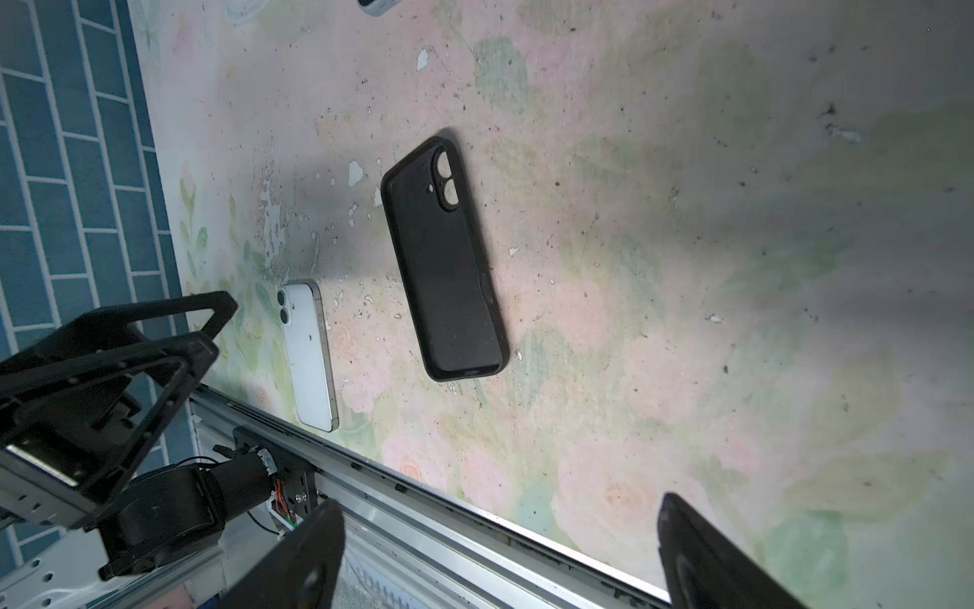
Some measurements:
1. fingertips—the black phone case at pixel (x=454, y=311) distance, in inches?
Around 6 in to the black phone case at pixel (x=454, y=311).
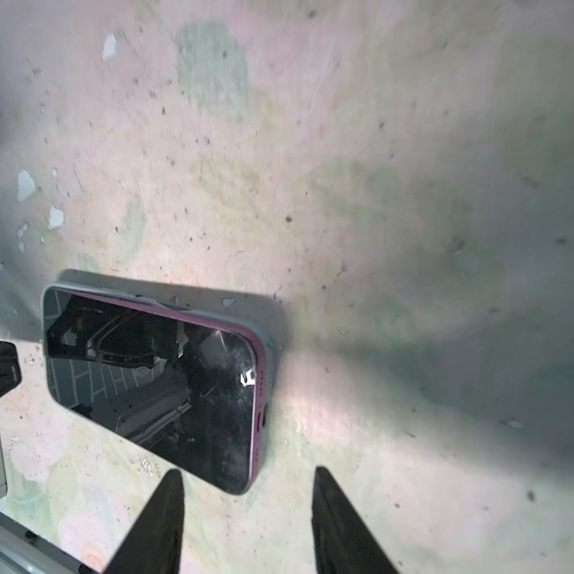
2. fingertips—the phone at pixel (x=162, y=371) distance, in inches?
Around 3 in to the phone at pixel (x=162, y=371).
